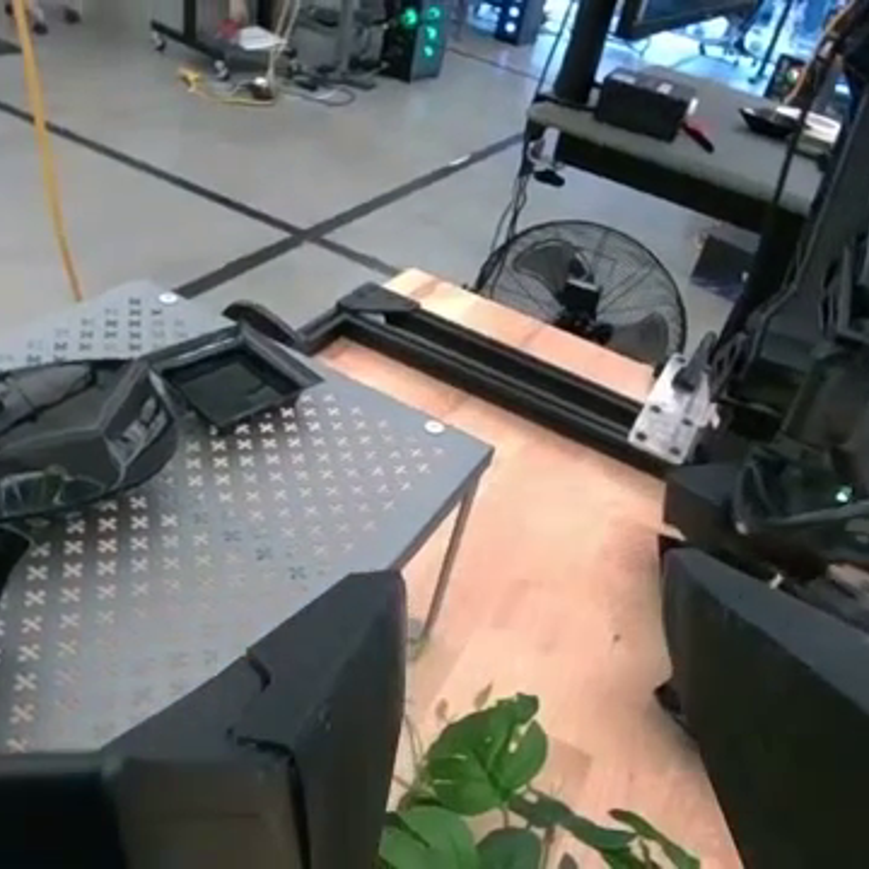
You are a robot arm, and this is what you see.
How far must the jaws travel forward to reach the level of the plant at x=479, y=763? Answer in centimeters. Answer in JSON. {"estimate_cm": 15.8}
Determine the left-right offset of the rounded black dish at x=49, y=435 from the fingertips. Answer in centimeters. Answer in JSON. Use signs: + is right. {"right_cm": -16.6}
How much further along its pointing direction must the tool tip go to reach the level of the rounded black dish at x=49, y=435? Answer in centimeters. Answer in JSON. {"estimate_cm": 18.4}
